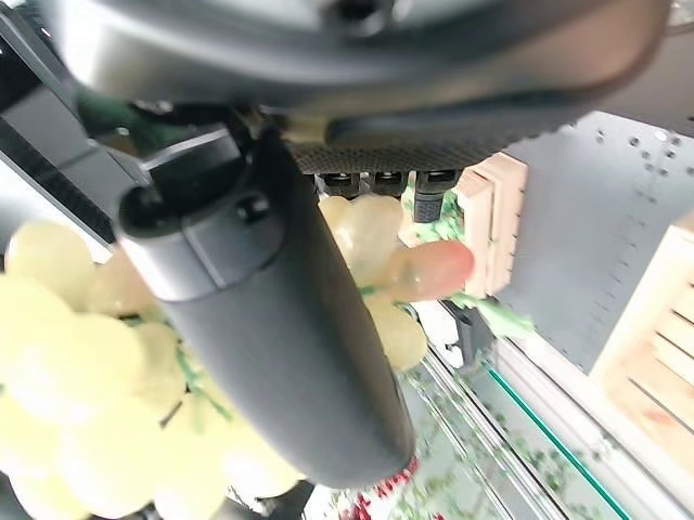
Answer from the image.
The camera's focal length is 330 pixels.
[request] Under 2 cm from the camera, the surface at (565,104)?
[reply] No
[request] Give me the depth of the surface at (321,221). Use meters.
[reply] 0.063
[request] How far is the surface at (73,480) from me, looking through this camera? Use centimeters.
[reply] 9.6
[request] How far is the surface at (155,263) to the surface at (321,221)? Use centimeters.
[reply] 2.9
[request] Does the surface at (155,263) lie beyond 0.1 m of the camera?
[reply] No
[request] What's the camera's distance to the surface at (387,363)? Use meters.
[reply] 0.082
